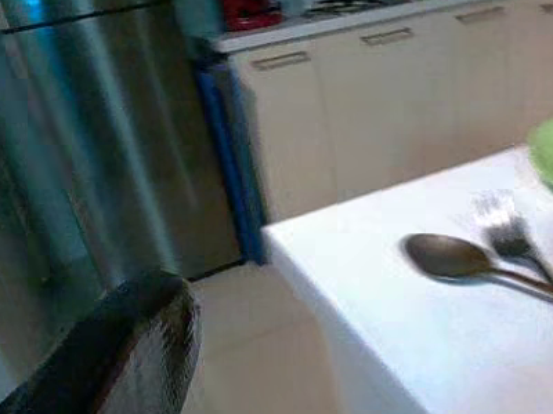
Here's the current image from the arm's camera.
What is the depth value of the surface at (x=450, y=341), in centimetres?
The depth is 25.9 cm.

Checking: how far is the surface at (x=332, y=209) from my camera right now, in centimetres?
Depth: 43.3 cm.

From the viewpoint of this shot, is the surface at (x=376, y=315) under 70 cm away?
yes

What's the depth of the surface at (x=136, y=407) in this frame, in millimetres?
Maybe 75 mm.

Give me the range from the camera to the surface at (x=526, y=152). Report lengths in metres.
That's 0.453 m.

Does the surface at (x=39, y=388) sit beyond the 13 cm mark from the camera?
no

